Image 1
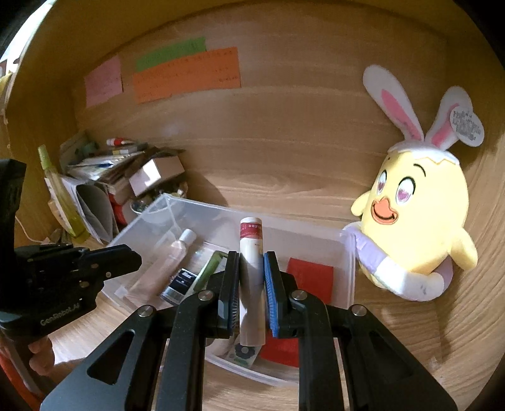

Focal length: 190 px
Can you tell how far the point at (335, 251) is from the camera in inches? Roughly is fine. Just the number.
8
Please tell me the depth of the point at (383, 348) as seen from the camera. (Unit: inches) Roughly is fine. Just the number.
2
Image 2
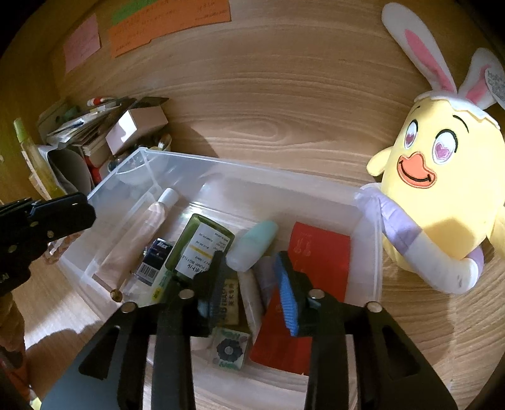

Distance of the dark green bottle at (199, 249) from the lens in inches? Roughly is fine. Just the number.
5
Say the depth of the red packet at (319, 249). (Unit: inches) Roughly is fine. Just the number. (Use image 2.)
6
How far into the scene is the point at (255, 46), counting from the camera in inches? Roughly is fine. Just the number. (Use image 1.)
8
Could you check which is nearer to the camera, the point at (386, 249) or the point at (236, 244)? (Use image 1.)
point at (386, 249)
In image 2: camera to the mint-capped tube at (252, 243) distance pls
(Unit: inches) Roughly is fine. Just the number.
6
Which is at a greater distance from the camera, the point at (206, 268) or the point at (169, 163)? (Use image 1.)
point at (169, 163)
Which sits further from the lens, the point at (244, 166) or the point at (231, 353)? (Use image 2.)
point at (244, 166)
